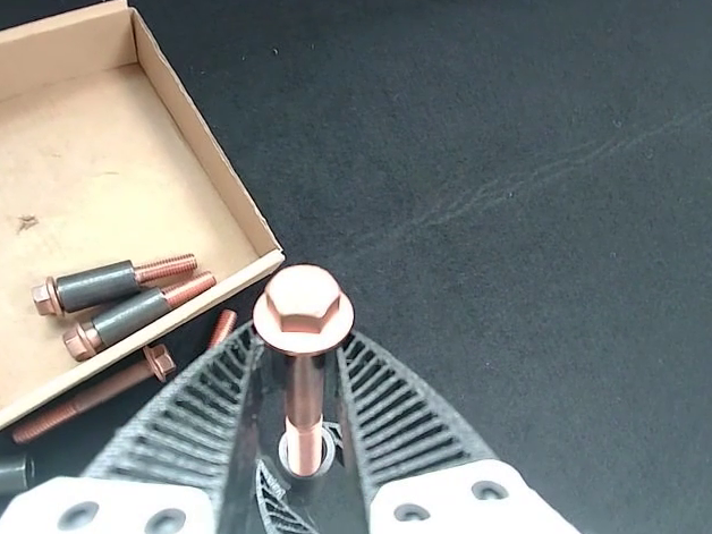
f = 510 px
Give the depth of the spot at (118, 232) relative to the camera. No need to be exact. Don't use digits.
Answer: Twenty-six centimetres.
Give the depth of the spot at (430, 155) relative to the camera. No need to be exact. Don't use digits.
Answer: Thirty-four centimetres.
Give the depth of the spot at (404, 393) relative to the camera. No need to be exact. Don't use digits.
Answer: Ten centimetres.
